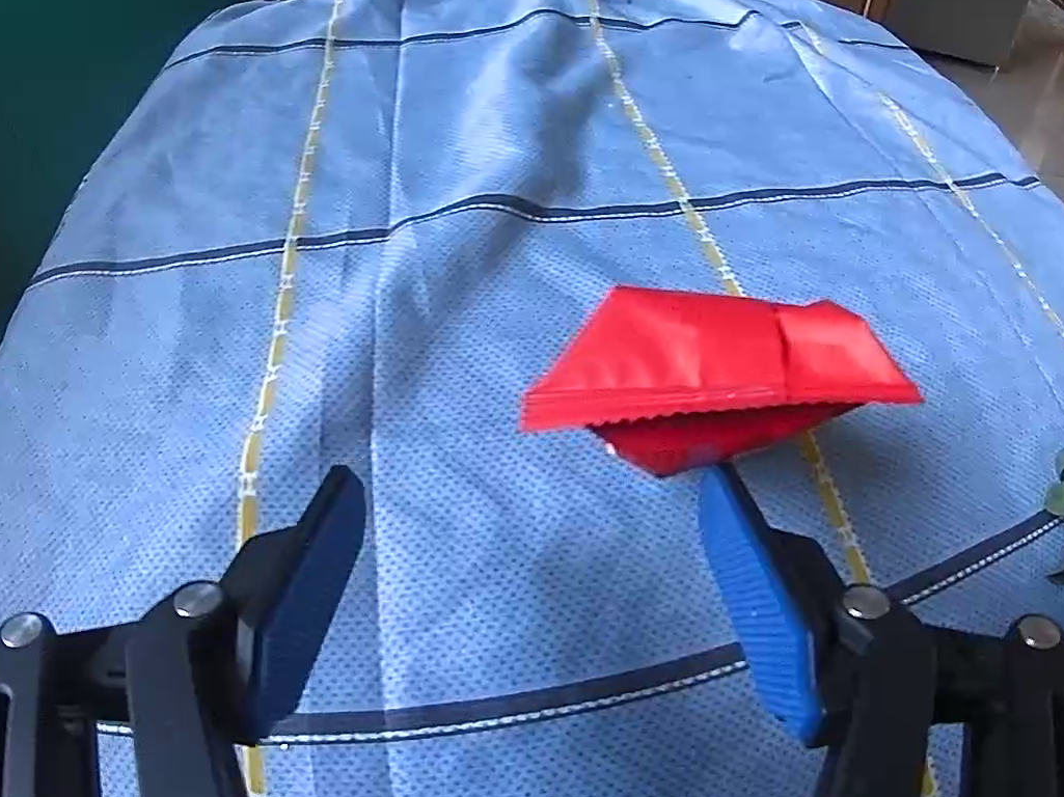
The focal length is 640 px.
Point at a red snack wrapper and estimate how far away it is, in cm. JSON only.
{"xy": [718, 375], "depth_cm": 10.3}
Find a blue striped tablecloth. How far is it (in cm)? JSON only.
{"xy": [451, 148], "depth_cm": 25.9}
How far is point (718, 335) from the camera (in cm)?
10.8
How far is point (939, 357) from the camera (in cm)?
19.2
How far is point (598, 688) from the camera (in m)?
0.126
